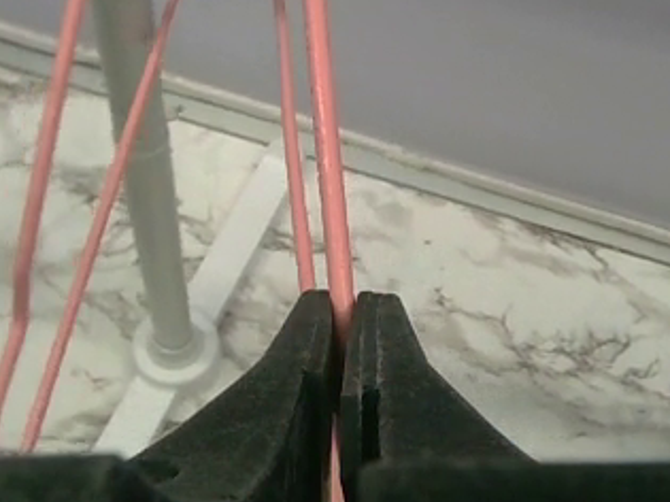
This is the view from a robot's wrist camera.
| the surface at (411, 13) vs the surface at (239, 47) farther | The surface at (239, 47). |
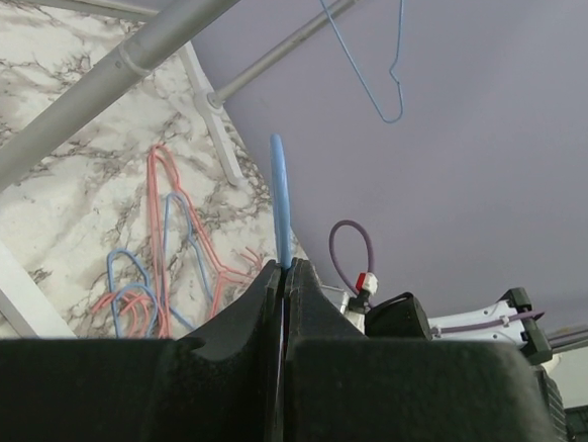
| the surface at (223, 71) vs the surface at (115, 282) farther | The surface at (223, 71). |
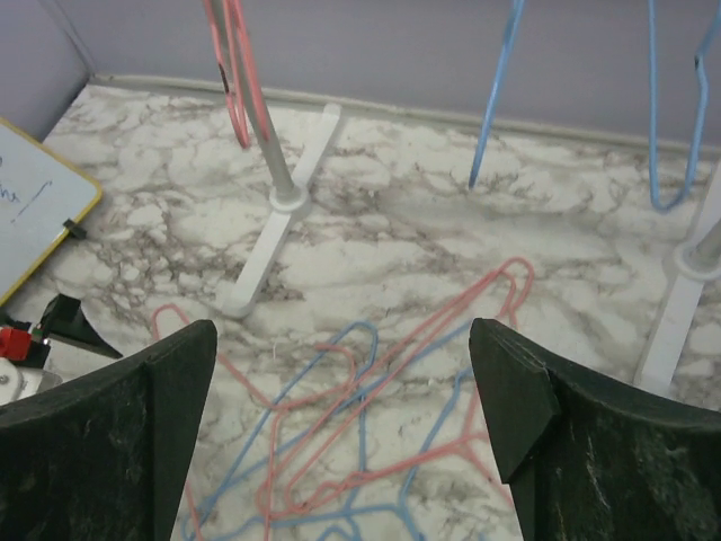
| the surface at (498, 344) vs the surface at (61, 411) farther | The surface at (498, 344). |
